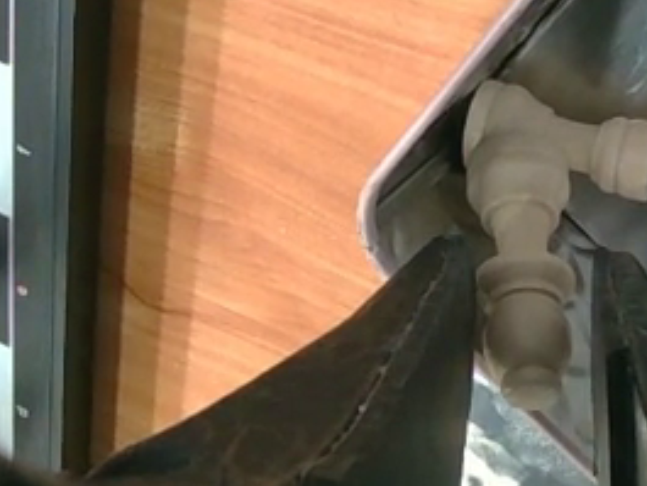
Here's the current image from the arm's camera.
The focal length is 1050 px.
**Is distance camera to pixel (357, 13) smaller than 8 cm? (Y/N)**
N.

